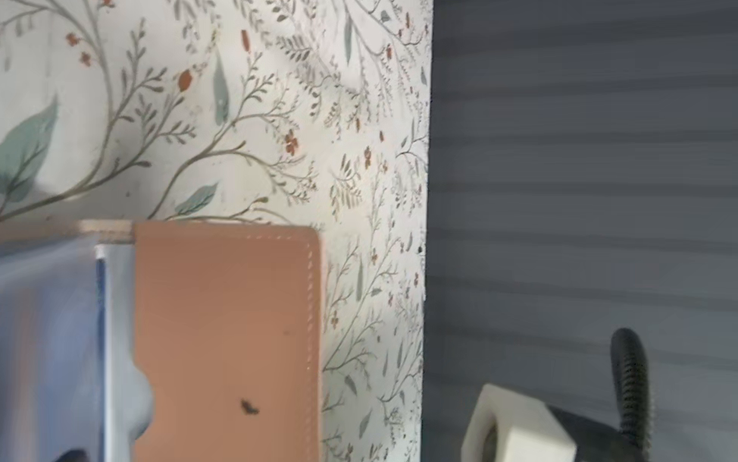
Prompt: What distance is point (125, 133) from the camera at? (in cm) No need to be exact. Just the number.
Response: 17

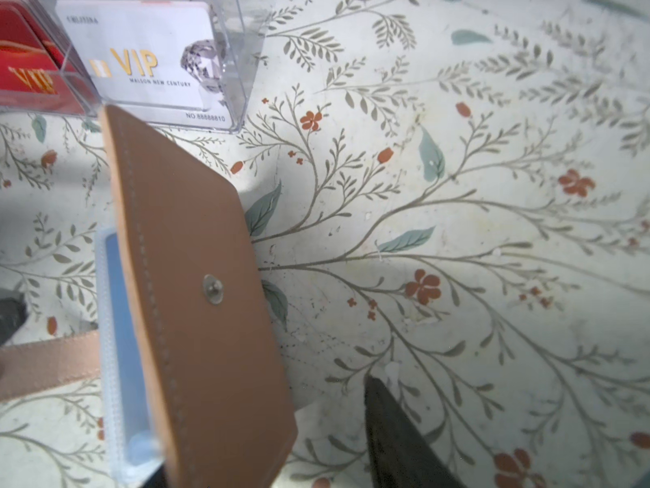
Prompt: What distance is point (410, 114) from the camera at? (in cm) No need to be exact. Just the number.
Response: 16

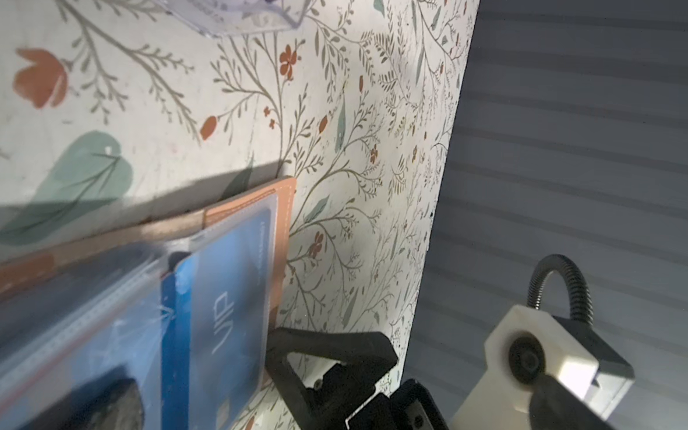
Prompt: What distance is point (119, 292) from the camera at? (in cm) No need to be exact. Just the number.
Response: 9

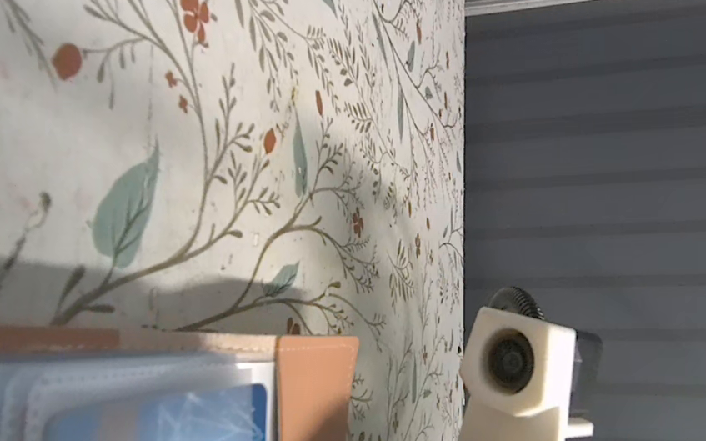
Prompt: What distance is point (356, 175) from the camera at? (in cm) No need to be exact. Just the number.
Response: 29

